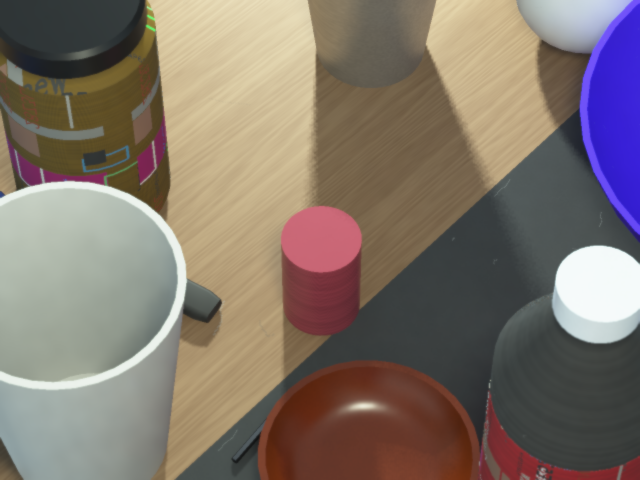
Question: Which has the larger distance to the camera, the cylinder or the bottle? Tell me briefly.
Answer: Looks like the cylinder.

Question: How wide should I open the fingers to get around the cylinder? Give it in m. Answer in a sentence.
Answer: My estimate is 0.032 m.

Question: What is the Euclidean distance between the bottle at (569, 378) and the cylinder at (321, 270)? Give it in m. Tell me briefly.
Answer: Around 0.165 m.

